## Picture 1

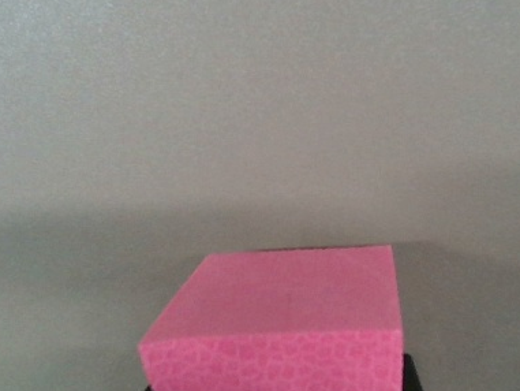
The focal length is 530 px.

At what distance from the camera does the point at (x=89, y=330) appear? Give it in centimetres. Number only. 20.9
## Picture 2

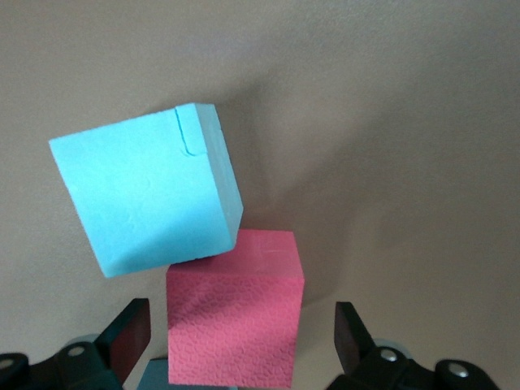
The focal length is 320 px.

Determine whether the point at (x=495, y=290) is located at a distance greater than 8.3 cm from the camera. yes
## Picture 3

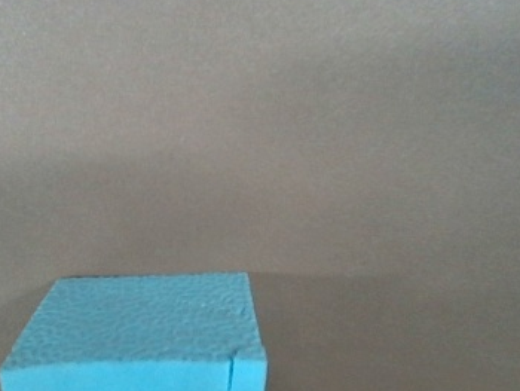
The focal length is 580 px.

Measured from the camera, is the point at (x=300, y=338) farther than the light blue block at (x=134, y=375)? yes
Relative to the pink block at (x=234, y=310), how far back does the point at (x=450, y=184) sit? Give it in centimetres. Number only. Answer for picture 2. 4.7
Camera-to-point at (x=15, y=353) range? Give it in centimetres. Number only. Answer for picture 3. 12.4
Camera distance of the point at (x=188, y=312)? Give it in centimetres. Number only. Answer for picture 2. 13.9
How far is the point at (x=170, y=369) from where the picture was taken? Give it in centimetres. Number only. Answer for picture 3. 12.2
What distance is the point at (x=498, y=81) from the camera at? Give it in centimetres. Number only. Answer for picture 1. 16.6
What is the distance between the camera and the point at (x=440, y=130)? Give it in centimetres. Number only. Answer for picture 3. 17.1
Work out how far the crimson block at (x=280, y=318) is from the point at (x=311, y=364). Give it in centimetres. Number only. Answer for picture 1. 1.3
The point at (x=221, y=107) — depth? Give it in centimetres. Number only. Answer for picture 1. 18.3
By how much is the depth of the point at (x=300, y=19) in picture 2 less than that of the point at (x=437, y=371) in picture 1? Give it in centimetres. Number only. 2.7
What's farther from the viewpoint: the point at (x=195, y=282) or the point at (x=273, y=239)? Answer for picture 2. point at (x=273, y=239)
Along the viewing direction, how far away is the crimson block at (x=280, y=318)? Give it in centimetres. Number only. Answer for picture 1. 12.7
